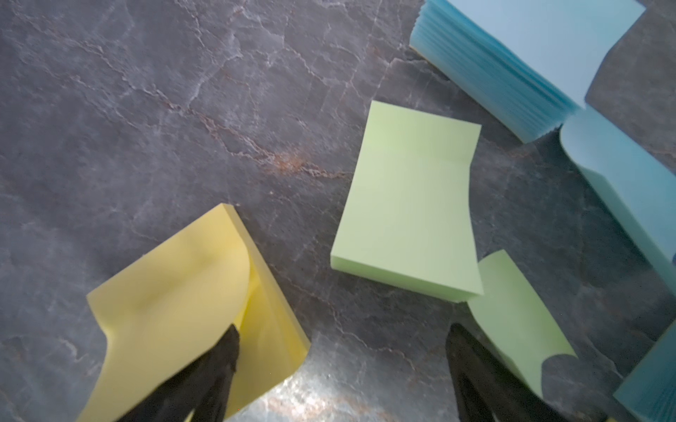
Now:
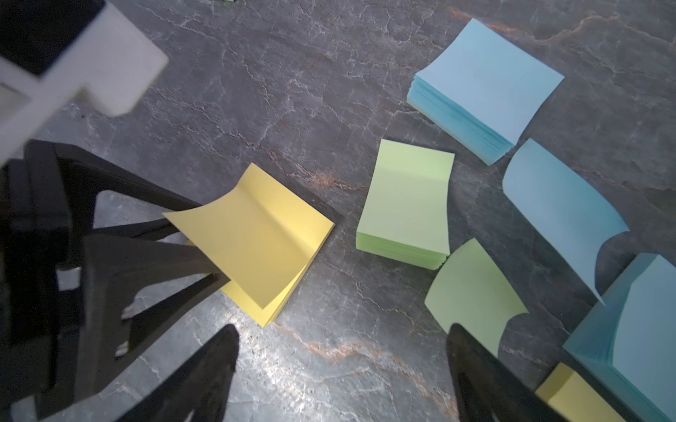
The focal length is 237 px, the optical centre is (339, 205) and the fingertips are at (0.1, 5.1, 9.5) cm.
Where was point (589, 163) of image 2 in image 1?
[663, 141]
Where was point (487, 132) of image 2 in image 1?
[536, 90]
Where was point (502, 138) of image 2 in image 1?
[562, 98]
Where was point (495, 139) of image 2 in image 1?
[548, 100]
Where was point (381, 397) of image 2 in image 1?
out of view
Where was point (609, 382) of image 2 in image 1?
out of view
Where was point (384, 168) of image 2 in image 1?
[375, 146]
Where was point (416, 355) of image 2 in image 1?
[416, 411]
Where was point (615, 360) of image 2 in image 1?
out of view
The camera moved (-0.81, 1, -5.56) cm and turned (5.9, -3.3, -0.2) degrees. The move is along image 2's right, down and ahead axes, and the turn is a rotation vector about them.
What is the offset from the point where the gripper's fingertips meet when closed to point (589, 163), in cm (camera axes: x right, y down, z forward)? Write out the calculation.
Match in image 1: (663, 141)
Lens distortion: small
Without the rotation = (663, 141) rotated by (-5.9, 3.3, 0.2) degrees = (697, 163)
Parallax in x = 697 − 589 = 108 px
Pixels from centre = 697 − 339 = 358 px
Depth = (focal length × move right − pixels from centre × move ahead) / parallax = (237 × (-0.81) − 358 × (-5.56)) / 108 = (-191.97 − (-1990.48)) / 108 = 1798.51 / 108 = 16.7 cm
Right of the camera ≈ 17.7 cm
Down from the camera ≈ -2.7 cm
From the fingertips = (right, down, depth) − fingertips = (17.7, -2.7, 16.7) − (0.1, 5.1, 9.5) = (17.6, -7.8, 7.2) cm
Between the fingers? no
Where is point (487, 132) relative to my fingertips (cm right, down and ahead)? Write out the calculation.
Match in image 1: (536, 90)
Lens distortion: small
Without the rotation = (536, 90) rotated by (-5.9, 3.3, 0.2) degrees = (551, 115)
Parallax in x = 551 − 487 = 64 px
Pixels from centre = 551 − 339 = 212 px
Depth = (focal length × move right − pixels from centre × move ahead) / parallax = (237 × (-0.81) − 212 × (-5.56)) / 64 = (-191.97 − (-1178.72)) / 64 = 986.75 / 64 = 15.4 cm
Right of the camera ≈ 9.6 cm
Down from the camera ≈ -4.4 cm
From the fingertips = (right, down, depth) − fingertips = (9.6, -4.4, 15.4) − (0.1, 5.1, 9.5) = (9.5, -9.5, 5.9) cm
Between the fingers? no
